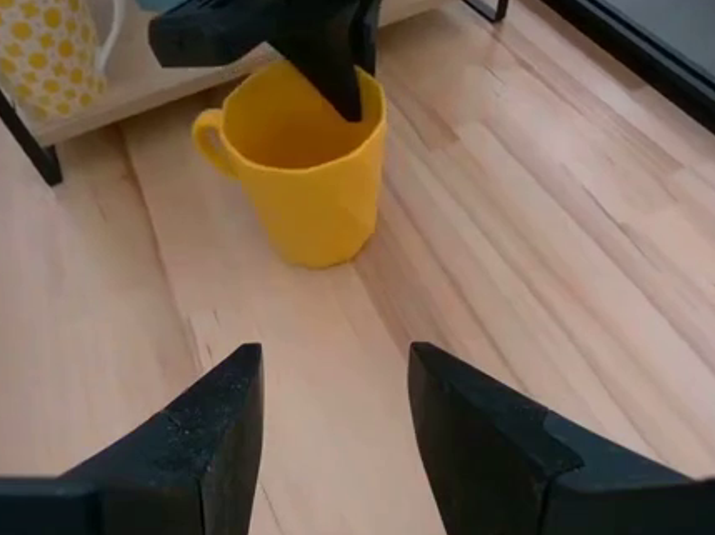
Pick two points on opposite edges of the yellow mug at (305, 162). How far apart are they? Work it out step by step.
Actual span ≈ 9.1 cm
Edges: (253, 203), (384, 101)
Span in the image = √((384 - 253)² + (203 - 101)²) = 166 px
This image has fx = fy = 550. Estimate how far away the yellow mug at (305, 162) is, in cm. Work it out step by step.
Distance = focal length × actual span / span in the image = 550 × 9.1 / 166 = 30.2 cm
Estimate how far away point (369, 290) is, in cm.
33.6
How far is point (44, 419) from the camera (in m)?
0.31
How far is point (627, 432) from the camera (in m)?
0.27
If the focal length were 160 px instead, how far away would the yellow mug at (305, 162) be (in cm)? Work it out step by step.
Distance = focal length × actual span / span in the image = 160 × 9.1 / 166 = 8.8 cm
